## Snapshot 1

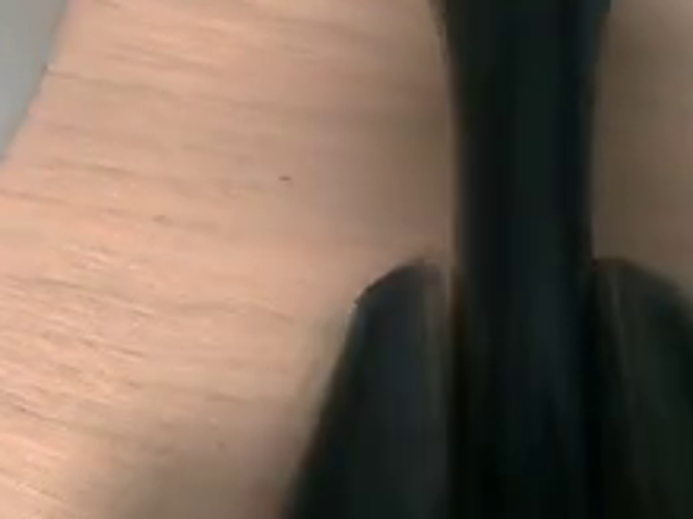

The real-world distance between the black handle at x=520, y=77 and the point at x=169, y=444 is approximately 67 mm.
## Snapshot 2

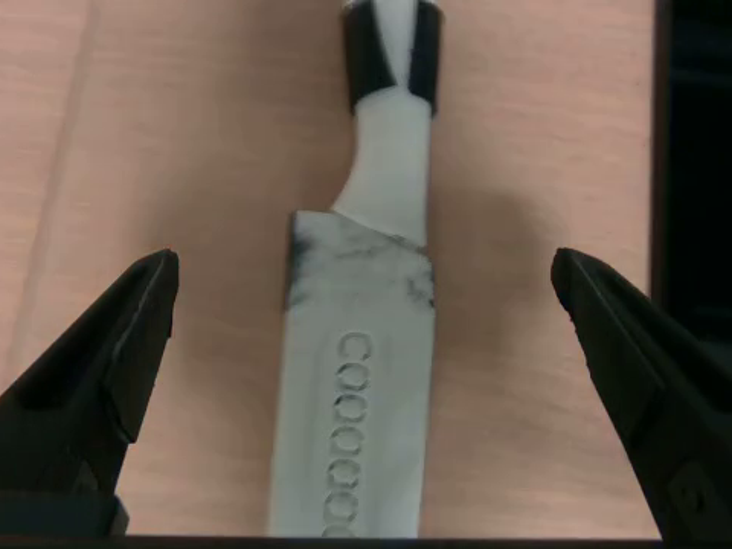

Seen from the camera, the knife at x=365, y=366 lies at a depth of 132 mm.
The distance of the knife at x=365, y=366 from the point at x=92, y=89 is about 135 mm.
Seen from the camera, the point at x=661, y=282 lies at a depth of 170 mm.
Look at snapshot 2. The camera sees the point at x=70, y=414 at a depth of 71 mm.
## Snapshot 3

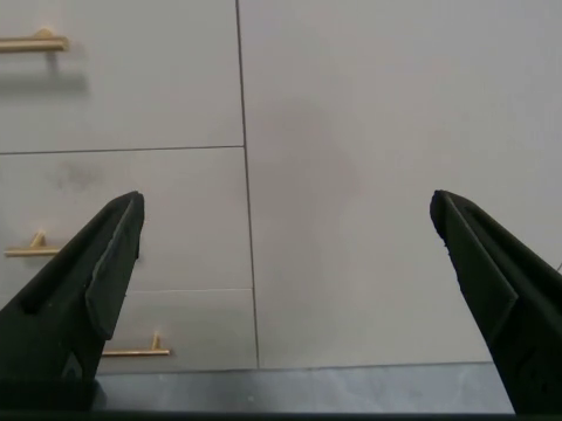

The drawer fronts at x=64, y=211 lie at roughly 439 mm from the camera.
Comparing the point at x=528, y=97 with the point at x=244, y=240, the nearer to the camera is the point at x=528, y=97.
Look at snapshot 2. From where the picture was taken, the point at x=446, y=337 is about 162 mm away.
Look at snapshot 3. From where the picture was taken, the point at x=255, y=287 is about 579 mm away.
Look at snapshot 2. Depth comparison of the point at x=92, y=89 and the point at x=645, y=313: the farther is the point at x=92, y=89.
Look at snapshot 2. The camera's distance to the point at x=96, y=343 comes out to 86 mm.
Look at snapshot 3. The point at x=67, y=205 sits 434 mm from the camera.
